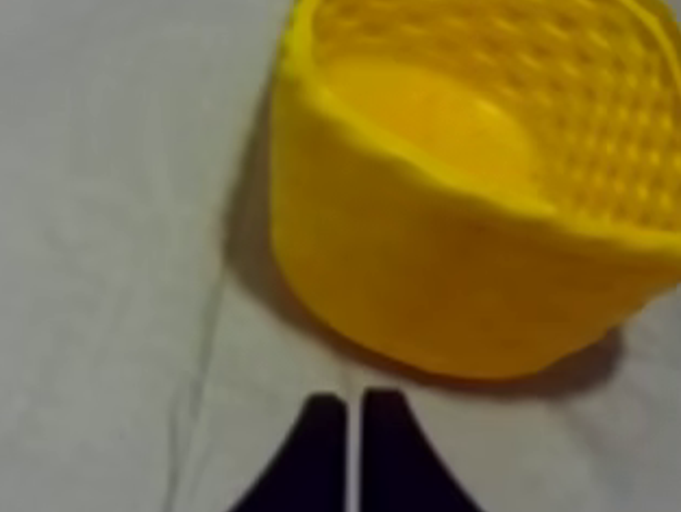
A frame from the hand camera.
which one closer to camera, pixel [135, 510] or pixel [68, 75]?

pixel [135, 510]

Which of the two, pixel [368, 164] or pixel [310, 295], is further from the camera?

pixel [310, 295]

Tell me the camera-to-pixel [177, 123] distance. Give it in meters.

0.378 m

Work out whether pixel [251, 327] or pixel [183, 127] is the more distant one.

pixel [183, 127]

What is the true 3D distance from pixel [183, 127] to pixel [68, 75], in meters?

0.063 m

